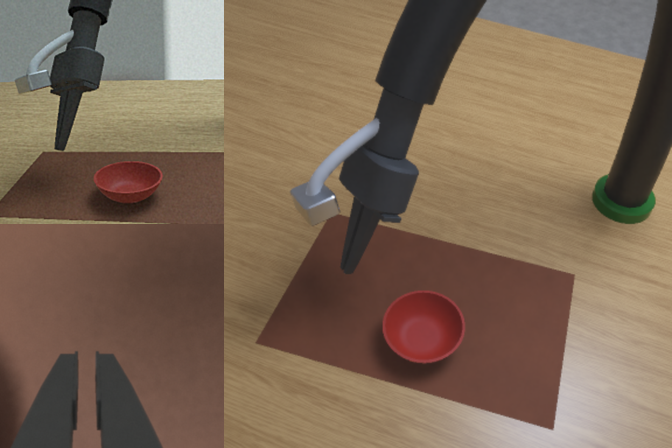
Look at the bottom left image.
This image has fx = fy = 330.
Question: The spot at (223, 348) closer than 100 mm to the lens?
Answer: no

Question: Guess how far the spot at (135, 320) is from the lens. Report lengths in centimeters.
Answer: 14.3 cm

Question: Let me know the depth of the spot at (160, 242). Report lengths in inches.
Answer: 5.5 in

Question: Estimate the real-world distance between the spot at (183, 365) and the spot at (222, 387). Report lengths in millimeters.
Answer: 17 mm

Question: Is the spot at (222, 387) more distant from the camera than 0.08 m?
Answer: yes

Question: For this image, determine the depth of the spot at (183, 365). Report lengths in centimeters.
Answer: 14.1 cm

